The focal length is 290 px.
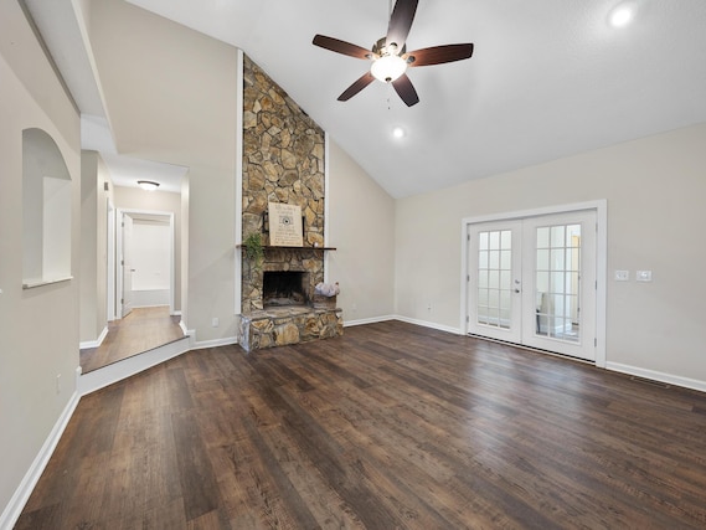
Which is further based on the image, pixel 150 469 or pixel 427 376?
pixel 427 376

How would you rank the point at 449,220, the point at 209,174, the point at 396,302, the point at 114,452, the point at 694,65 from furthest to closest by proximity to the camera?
the point at 396,302, the point at 449,220, the point at 209,174, the point at 694,65, the point at 114,452

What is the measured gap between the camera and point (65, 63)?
6.76 feet

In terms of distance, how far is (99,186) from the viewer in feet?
11.7

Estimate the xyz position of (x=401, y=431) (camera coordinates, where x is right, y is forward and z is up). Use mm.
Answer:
(366, 2287, -1283)

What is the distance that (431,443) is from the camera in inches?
84.4

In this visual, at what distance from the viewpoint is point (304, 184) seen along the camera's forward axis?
209 inches

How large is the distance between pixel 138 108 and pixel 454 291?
5.56 m

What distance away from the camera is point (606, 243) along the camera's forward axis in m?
3.79

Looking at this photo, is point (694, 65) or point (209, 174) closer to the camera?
point (694, 65)

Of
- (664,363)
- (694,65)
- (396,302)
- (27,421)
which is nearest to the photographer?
(27,421)

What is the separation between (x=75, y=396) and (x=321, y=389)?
2.22 m

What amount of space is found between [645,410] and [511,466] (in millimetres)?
1774

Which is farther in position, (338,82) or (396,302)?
(396,302)

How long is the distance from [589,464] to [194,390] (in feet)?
10.7

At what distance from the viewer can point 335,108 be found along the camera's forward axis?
16.2 feet

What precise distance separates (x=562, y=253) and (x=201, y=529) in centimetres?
483

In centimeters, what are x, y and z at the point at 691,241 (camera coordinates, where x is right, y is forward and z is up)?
(355, 327, 25)

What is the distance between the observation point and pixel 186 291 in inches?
164

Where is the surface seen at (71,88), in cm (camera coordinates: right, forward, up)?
(-235, 231, 147)

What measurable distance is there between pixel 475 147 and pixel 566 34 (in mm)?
1683

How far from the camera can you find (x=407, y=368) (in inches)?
143

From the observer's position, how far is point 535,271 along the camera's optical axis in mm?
4506
